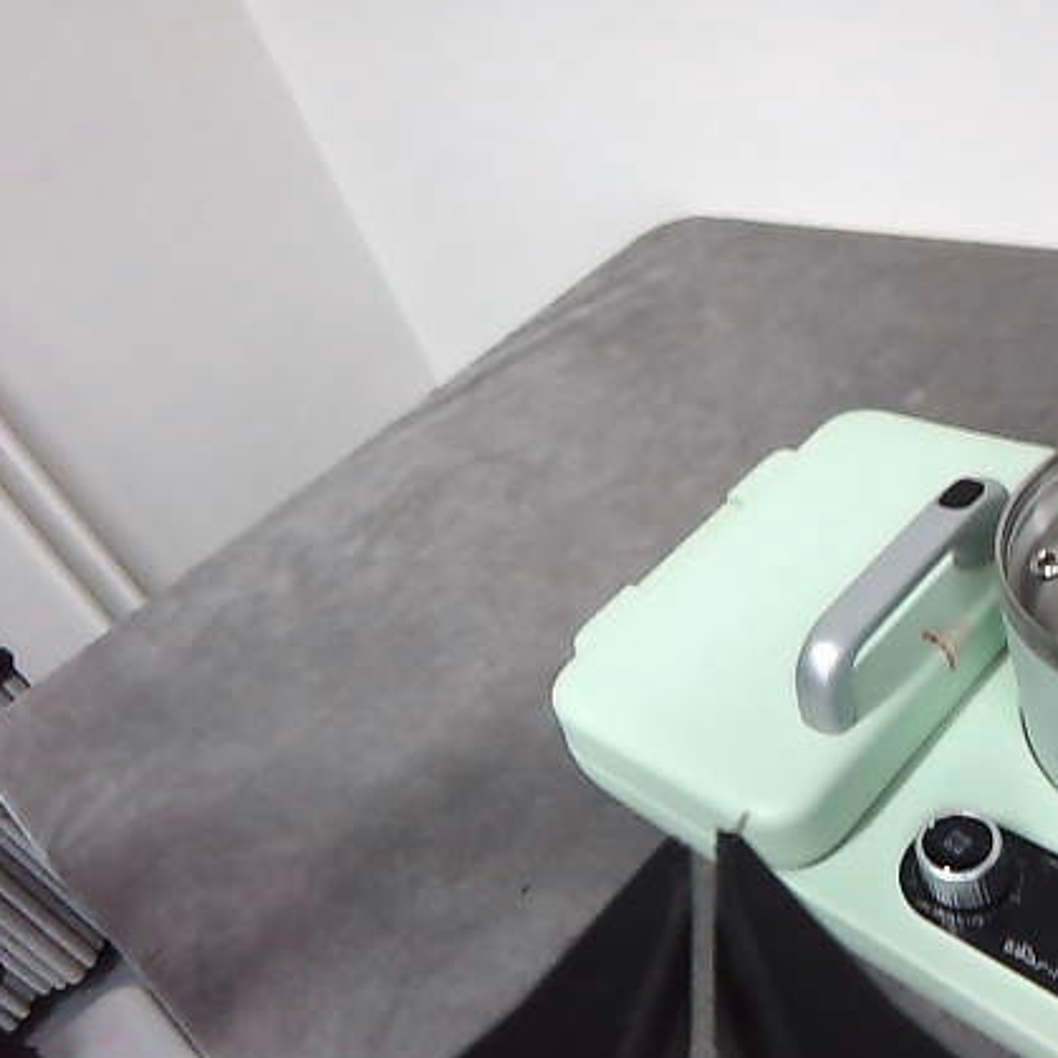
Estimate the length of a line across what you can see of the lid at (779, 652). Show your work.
True size ≈ 25.3 cm
Edges: (647, 813), (963, 432)
Apparent size = √((963 − 647)² + (813 − 432)²) = 495 px
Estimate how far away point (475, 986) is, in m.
0.541
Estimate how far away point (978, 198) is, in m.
0.884
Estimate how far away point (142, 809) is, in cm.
71.0
